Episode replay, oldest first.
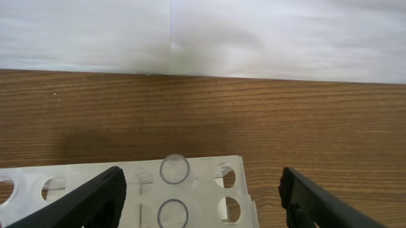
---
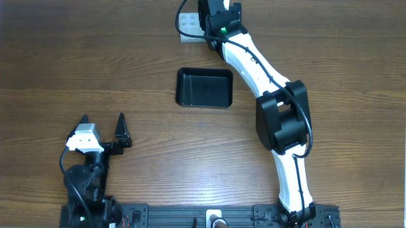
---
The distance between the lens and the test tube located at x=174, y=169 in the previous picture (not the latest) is 15.1 cm.
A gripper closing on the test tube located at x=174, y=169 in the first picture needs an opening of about 2.1 cm.
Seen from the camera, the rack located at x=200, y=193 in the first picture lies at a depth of 14.8 cm.
